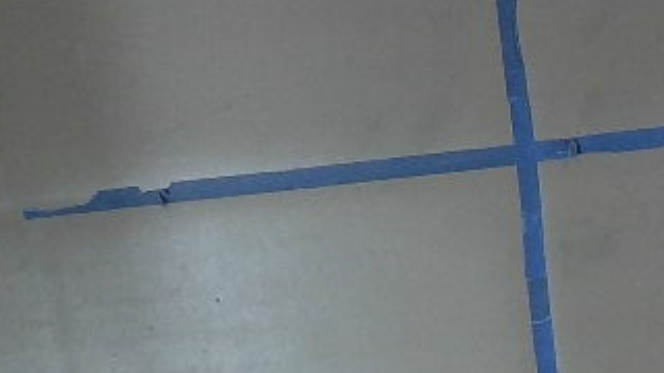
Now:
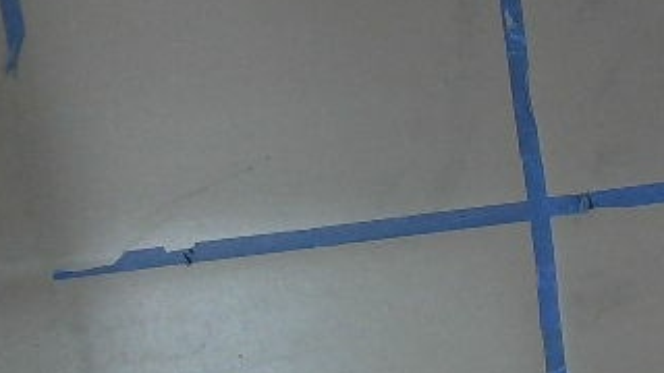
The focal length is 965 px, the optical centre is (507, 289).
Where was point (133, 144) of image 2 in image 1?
[107, 78]
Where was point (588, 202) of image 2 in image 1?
[576, 146]
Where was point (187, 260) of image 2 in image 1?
[163, 200]
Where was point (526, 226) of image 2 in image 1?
[512, 171]
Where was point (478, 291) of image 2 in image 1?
[462, 237]
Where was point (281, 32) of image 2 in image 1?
out of view
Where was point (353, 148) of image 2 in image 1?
[335, 86]
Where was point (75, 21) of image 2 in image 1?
out of view
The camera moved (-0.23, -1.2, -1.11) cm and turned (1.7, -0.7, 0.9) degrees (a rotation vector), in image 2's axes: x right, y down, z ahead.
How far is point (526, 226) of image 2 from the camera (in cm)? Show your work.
Match in image 1: (512, 171)
Lens distortion: small
With the camera's turn undone = (512, 171) rotated by (-1.7, 0.7, -0.9) degrees = (522, 200)
Disparity in y = 200 - 226 = -26 px
Pixels from centre = 200 - 289 = -89 px
Depth = (focal length · move down - pixels from centre · move ahead) / disparity = (965 · (-1.2) - (-89) · (-1.11)) / (-26) = (-1158 - 98.79) / (-26) = -1256.79 / (-26) = 48.3 cm
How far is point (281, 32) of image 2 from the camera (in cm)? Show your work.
Match in image 1: out of view, so can't triangulate
Depth ≈ 46.8 cm
